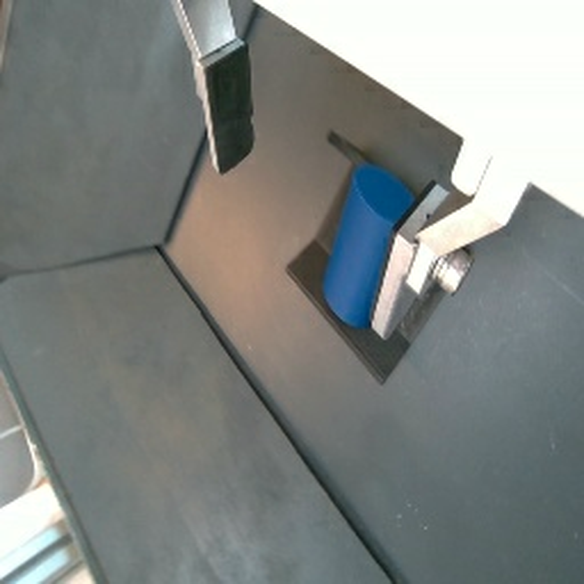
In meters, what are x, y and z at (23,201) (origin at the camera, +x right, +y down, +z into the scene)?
(-0.313, -0.081, 0.422)

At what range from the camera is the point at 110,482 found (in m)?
0.370

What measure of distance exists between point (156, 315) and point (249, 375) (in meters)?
0.130

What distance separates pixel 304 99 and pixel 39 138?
29.8cm

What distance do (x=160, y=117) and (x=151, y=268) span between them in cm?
14.4

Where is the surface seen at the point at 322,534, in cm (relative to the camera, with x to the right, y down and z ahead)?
(3.7, 18.2, 35.3)

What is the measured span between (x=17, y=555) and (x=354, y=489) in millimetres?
351

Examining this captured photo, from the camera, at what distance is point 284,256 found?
15.15 inches

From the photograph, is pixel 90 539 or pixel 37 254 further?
pixel 37 254

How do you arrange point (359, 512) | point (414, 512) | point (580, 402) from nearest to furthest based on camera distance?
point (580, 402) < point (414, 512) < point (359, 512)

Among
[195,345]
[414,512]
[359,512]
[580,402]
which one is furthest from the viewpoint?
[195,345]

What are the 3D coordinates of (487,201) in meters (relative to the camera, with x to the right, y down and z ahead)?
(0.050, -0.017, 0.088)

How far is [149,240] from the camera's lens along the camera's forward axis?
0.466 m

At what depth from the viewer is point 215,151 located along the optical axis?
0.505 ft

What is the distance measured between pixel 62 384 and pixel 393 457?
0.368 metres

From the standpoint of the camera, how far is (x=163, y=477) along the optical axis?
37.2cm

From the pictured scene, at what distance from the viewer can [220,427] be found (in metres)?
0.391

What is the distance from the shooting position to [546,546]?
0.929ft

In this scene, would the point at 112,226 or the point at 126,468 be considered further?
the point at 112,226

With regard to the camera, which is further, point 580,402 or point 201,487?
point 201,487

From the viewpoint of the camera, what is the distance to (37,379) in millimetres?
407

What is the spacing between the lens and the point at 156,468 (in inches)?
14.77

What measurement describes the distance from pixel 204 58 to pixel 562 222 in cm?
27.1
